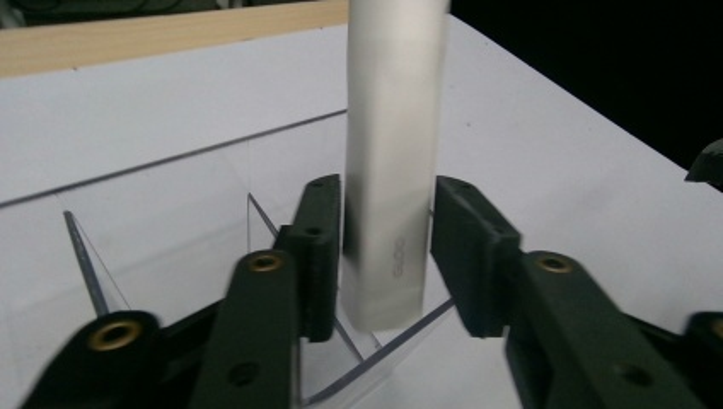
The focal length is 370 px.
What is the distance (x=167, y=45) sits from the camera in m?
0.318

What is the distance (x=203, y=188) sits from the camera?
0.320 feet

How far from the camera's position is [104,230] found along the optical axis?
86 mm

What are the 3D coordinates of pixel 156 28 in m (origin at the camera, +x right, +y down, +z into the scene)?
(-0.185, -0.159, 0.330)

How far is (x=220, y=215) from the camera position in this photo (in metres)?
0.109

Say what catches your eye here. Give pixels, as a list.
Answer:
- silver tube [393,161]

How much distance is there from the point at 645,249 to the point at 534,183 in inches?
3.41

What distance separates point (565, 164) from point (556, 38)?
31.0 cm

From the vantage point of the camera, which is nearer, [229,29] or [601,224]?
[601,224]

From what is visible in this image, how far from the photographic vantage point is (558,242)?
242 millimetres

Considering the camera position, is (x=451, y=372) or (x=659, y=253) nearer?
(x=451, y=372)

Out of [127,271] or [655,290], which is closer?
[127,271]

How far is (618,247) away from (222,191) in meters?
0.264

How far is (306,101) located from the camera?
0.911ft

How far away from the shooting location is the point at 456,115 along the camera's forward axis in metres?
0.313

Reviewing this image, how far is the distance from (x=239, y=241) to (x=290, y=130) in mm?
106

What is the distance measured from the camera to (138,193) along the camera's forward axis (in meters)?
0.086

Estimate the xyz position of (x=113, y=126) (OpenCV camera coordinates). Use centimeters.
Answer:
(-14.9, -4.7, 22.1)
